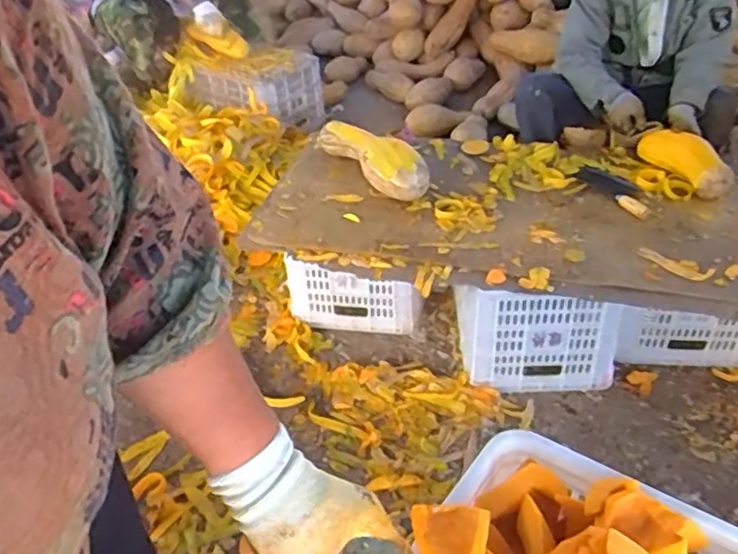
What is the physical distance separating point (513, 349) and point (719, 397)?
1.549ft

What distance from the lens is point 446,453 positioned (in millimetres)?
1385

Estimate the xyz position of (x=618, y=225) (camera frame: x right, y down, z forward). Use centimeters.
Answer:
(57.9, -11.9, 149.4)

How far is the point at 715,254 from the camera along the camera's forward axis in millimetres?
1378

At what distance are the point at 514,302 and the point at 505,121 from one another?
1.392 meters

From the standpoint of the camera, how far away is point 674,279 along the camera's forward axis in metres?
1.320

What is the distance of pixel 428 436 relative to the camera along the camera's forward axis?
4.652 feet

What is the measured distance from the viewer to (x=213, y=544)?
124.8 centimetres

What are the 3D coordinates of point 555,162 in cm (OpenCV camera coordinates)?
(50.2, -30.8, 173.8)

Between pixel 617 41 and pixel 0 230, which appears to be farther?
pixel 617 41

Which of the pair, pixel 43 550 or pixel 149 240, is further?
pixel 149 240

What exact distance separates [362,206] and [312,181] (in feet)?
0.628

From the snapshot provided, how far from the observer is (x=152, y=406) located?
38.3 cm

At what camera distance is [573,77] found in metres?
1.916

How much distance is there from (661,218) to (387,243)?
640 millimetres

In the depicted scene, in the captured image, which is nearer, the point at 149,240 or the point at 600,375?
the point at 149,240

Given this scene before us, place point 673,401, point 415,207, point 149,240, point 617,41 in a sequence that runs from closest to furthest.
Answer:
point 149,240 → point 673,401 → point 415,207 → point 617,41

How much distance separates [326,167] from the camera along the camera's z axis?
183.3 cm

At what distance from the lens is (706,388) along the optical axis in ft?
4.772

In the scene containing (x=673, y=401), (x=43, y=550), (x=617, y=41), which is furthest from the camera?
(x=617, y=41)

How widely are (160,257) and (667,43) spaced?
1834 mm

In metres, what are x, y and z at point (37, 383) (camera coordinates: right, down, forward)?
(-0.111, 0.036, 0.220)

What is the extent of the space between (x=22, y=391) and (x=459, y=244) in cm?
130.2
